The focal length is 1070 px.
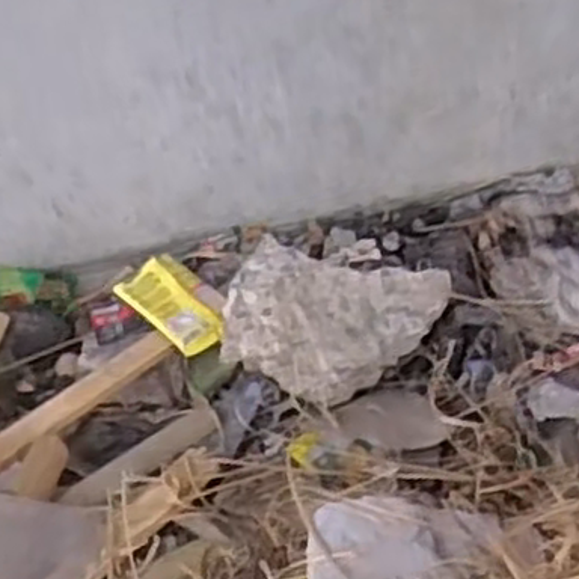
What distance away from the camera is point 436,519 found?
0.87 metres

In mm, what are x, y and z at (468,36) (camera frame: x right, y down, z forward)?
(192, -269, 1180)

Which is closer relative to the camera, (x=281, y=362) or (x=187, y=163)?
(x=281, y=362)

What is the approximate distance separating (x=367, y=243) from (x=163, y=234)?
0.23 meters

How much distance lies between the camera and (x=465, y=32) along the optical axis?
1178 millimetres

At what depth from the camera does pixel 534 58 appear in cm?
122.3

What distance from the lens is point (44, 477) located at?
1.00 metres

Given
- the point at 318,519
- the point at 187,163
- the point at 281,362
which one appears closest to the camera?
the point at 318,519

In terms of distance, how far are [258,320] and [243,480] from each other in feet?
0.53

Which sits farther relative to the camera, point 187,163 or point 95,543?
point 187,163

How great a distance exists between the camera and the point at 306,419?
1095mm

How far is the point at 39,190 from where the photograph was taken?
1.16 metres

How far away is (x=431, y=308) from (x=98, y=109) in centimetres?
39.9

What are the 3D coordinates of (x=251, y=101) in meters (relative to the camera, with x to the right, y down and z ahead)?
(-0.041, -0.198, 1.161)

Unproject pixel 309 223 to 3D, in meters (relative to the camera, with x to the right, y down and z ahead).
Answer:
(0.024, -0.075, 1.265)

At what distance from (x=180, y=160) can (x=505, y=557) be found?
576 millimetres

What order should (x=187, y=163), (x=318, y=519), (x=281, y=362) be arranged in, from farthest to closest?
1. (x=187, y=163)
2. (x=281, y=362)
3. (x=318, y=519)

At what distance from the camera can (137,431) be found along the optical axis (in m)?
1.08

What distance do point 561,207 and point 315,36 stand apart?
376 millimetres

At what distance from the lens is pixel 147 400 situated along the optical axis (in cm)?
113.7

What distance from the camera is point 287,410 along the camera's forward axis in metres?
1.11

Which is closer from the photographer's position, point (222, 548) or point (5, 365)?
point (222, 548)

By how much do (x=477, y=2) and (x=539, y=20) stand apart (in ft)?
0.27
